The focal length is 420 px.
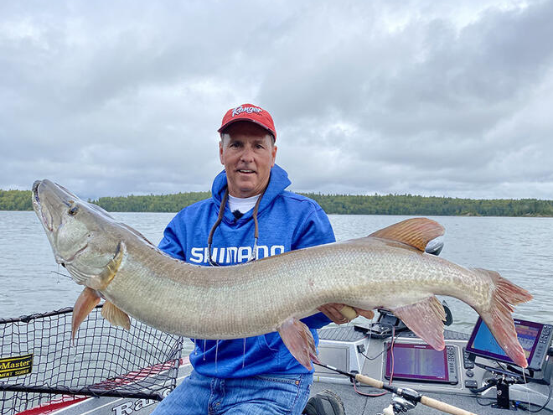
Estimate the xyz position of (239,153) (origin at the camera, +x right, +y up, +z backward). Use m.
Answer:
(-0.23, 0.34, -2.63)

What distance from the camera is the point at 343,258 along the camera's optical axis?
75.7 inches

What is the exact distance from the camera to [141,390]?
3.19 meters

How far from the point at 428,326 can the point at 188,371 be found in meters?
3.10

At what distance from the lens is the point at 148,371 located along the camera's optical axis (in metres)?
3.85

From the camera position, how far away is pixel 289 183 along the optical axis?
2769 mm

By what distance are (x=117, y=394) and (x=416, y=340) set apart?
295 cm

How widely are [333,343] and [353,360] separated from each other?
278 mm

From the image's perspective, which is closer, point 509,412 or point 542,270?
point 509,412

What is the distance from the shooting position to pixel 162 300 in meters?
1.94

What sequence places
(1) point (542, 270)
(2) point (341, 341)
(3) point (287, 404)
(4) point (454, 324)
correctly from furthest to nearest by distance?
(1) point (542, 270) → (4) point (454, 324) → (2) point (341, 341) → (3) point (287, 404)

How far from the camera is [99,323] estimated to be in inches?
326

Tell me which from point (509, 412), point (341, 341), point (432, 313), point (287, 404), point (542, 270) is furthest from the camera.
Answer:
point (542, 270)

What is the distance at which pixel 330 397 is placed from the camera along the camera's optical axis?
289 centimetres

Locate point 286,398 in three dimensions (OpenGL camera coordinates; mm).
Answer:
(54, -1048, -2280)

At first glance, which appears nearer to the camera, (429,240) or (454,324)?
(429,240)

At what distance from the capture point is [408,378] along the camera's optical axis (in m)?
4.17

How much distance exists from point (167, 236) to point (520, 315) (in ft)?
34.5

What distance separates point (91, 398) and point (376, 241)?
2.57 metres

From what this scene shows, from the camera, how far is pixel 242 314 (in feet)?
6.28

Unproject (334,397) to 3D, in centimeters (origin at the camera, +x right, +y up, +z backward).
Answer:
(41, -134, -292)

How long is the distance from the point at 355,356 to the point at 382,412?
0.64 meters
